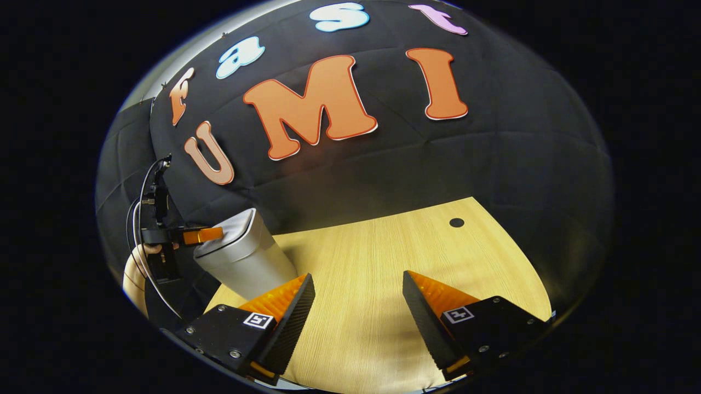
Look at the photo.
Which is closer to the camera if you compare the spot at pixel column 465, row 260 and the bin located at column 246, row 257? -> The bin located at column 246, row 257 is closer.
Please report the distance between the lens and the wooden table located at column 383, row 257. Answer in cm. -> Around 50.5 centimetres.
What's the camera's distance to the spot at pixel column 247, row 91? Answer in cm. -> 38.3 centimetres from the camera.
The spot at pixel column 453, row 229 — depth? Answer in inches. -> Maybe 19.6 inches.
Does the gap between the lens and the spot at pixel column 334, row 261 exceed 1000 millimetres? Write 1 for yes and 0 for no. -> 0
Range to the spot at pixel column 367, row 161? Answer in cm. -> I'd say 52.7 centimetres.
